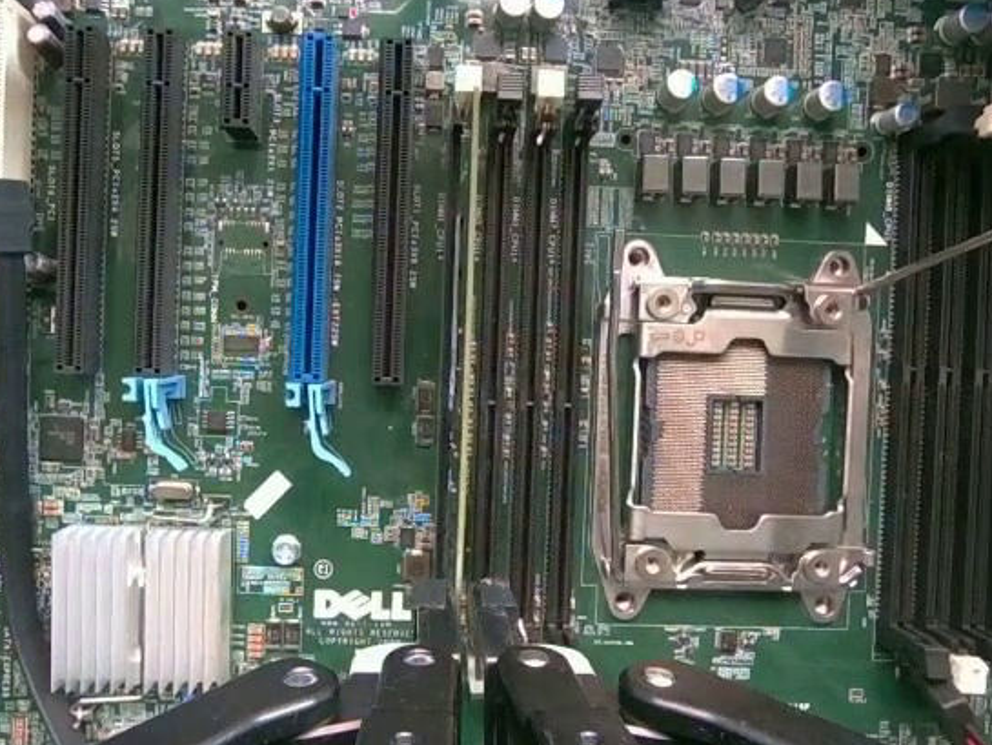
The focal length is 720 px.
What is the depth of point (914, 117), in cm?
18.9
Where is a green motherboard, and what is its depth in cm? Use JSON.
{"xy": [264, 224], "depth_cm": 19.3}
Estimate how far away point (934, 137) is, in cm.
18.5
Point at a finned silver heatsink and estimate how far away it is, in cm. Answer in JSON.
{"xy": [139, 600], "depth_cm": 18.5}
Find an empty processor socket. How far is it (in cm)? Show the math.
Pixel: (741, 428)
Endpoints: (730, 591), (736, 281)
Size in the image = √((736 - 730)² + (591 - 281)²) = 310 px
True size ≈ 8.4 cm
Depth = focal length · true size / size in the image = 720 · 8.4 / 310 = 19.5 cm
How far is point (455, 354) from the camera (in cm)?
19.1
